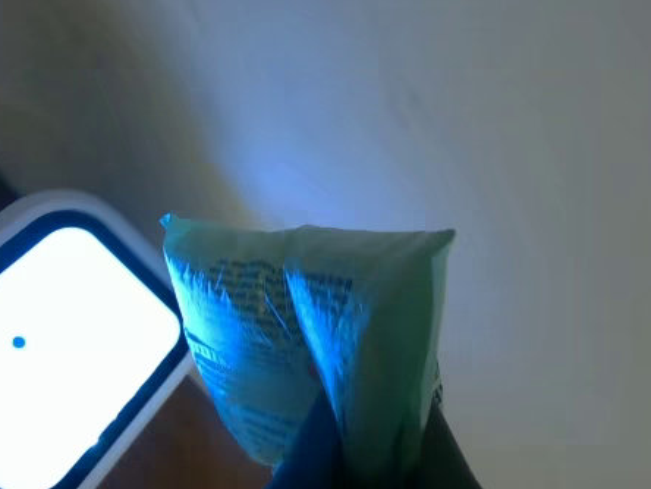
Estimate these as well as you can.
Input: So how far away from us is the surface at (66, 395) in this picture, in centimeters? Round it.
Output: 18 centimeters
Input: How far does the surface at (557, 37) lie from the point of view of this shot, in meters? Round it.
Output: 0.14 meters
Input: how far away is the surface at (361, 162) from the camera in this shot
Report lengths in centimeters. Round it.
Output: 18 centimeters
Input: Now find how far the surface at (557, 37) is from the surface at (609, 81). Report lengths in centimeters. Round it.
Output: 2 centimeters
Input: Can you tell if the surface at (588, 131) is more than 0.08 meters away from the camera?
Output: yep
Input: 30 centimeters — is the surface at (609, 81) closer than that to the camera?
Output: yep
